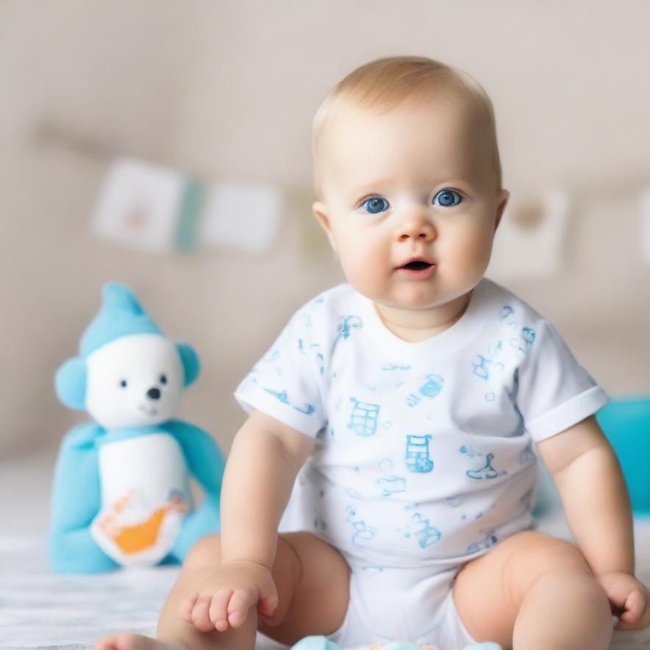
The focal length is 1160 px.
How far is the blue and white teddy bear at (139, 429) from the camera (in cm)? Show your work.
Edges: (117, 282), (108, 571)
Actual size ≈ 38.9 cm
Size in pixels = √((117 - 108)² + (571 - 282)²) = 289 px
Depth = focal length × actual size / size in pixels = 1160 × 38.9 / 289 = 156.1 cm
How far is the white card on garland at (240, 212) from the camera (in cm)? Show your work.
Edges: (200, 217), (282, 217)
Actual size ≈ 16.2 cm
Size in pixels = 282 - 200 = 82 px
Depth = focal length × actual size / size in pixels = 1160 × 16.2 / 82 = 229.2 cm
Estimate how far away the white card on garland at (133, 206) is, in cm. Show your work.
Edges: (147, 162), (129, 248)
Actual size ≈ 17.3 cm
Size in pixels = √((147 - 129)² + (248 - 162)²) = 88 px
Depth = focal length × actual size / size in pixels = 1160 × 17.3 / 88 = 228.0 cm
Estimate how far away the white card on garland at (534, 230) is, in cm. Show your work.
Edges: (531, 195), (531, 279)
Actual size ≈ 16.1 cm
Size in pixels = 279 - 195 = 84 px
Depth = focal length × actual size / size in pixels = 1160 × 16.1 / 84 = 222.3 cm
